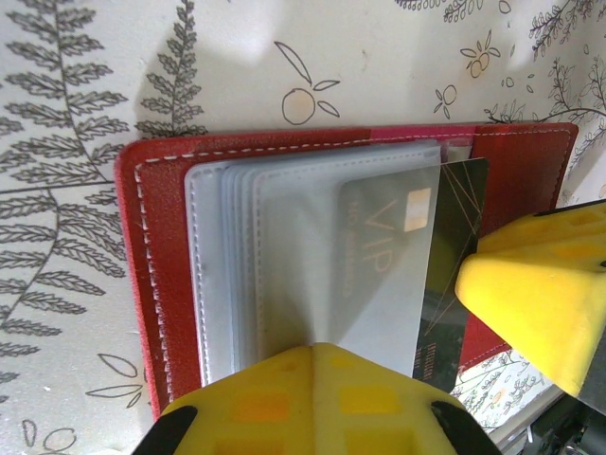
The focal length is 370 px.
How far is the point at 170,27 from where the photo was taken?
0.063 metres

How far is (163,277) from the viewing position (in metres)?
0.072

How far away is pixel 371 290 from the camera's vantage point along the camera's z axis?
0.318ft

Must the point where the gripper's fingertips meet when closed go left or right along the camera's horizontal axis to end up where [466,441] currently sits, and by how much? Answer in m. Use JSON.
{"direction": "right", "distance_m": 0.021}

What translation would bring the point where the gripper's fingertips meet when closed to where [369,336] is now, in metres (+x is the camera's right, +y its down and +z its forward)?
(0.016, -0.004, 0.009)

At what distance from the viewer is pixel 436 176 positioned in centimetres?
9.7

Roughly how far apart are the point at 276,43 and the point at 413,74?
1.63 inches

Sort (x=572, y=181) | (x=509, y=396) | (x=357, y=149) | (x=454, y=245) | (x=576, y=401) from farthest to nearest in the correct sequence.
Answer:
(x=576, y=401) > (x=509, y=396) > (x=572, y=181) > (x=454, y=245) > (x=357, y=149)

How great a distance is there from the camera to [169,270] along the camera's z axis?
0.072 m

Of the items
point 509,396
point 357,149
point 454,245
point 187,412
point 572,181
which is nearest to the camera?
point 187,412

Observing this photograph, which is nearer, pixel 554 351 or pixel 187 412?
pixel 187 412

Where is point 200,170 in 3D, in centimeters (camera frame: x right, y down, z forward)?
(-2.0, -1.1, 6.9)

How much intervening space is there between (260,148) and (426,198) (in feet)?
0.156

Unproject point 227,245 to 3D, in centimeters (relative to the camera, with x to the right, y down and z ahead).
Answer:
(-1.6, 0.4, 7.5)

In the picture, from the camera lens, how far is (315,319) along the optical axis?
0.089 meters

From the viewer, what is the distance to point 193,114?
0.229 ft

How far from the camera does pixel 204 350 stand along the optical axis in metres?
0.082

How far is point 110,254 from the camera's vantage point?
7.0cm

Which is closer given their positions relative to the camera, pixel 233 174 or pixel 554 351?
pixel 233 174

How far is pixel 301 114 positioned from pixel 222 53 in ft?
0.070

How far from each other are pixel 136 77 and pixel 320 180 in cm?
3.8

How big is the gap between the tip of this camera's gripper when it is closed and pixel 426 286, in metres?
0.042

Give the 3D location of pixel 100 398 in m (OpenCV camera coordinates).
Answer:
(-0.045, 0.037, 0.079)

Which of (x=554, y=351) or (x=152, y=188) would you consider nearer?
(x=152, y=188)

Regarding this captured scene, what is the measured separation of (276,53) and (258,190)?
0.029m

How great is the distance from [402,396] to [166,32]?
0.248 ft

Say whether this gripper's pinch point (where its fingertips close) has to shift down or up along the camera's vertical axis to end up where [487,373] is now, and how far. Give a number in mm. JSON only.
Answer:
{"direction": "down", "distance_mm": 46}
